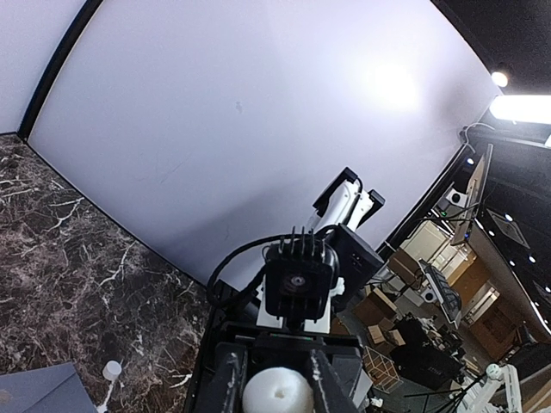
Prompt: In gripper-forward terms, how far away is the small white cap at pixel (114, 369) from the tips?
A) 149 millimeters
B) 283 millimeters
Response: A

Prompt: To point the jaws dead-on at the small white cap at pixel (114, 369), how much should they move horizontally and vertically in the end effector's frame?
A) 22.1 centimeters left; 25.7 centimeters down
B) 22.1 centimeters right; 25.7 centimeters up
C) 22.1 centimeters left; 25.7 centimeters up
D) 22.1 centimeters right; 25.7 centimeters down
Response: A

